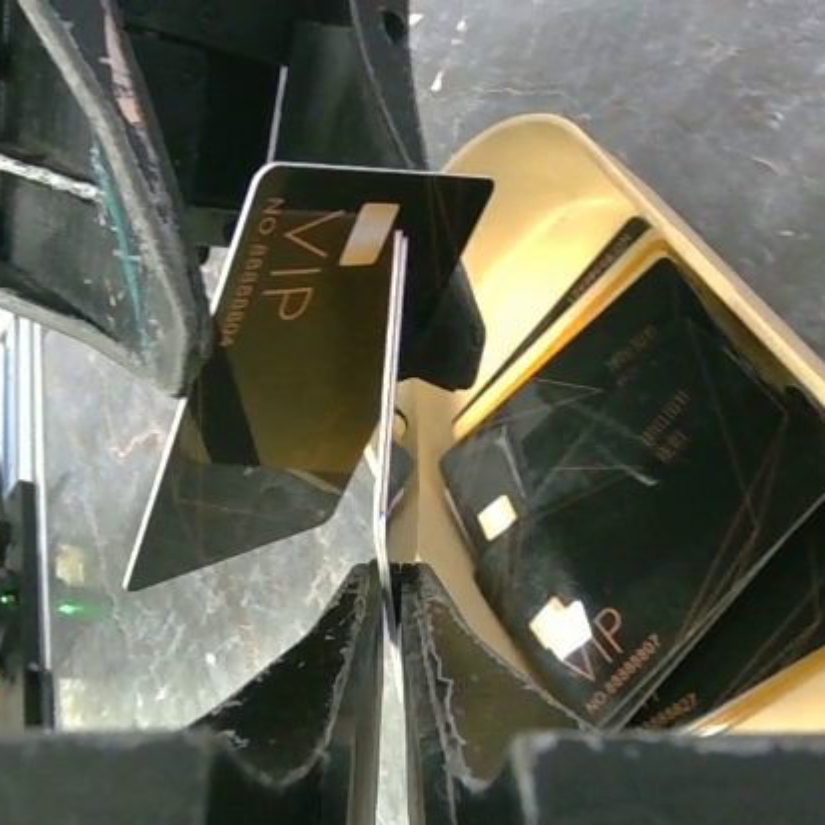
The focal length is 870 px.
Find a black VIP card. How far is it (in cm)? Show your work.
Position in the image: (648, 468)
Edge pixels: (502, 620), (756, 374)
Size in the image = √((756 - 502)² + (620 - 374)²) = 354 px
Physical size ≈ 8.4 cm
Distance from the camera = focal length · physical size / size in the image = 870 · 8.4 / 354 = 20.6 cm
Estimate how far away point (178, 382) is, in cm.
12.5
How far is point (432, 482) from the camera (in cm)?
25.2
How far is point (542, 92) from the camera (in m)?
0.30
